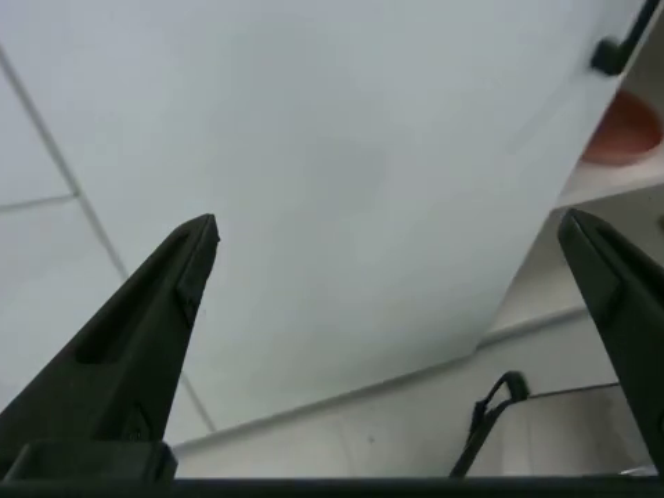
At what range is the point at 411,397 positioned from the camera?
0.697 m

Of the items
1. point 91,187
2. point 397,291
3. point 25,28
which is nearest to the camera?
point 25,28

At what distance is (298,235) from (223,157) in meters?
0.085

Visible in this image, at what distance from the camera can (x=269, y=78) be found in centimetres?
22.0

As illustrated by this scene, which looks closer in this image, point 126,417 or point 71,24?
point 126,417

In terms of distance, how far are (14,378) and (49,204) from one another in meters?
0.183

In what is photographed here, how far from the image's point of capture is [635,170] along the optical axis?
478 millimetres

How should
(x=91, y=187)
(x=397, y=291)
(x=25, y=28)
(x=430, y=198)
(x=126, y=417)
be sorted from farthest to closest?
(x=397, y=291) > (x=430, y=198) > (x=91, y=187) > (x=25, y=28) > (x=126, y=417)

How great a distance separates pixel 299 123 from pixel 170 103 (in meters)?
0.063

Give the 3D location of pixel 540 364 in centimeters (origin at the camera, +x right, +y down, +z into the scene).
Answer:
(35.0, 19.4, 74.0)

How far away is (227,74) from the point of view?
0.697 feet

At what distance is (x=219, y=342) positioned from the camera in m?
0.391

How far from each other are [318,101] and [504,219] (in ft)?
0.698

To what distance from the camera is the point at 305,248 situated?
0.327m

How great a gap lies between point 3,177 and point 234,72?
0.119 m

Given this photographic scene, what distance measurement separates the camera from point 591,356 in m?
0.754

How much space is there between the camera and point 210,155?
9.63 inches

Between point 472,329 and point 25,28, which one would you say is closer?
point 25,28

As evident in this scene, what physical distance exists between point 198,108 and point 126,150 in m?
0.041

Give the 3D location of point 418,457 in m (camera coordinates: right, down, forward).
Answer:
(0.126, 0.301, 0.646)

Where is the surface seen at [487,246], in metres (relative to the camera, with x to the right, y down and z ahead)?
(0.142, -0.001, 0.407)

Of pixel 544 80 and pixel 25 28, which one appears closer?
pixel 25 28

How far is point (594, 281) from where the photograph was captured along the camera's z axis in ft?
0.355
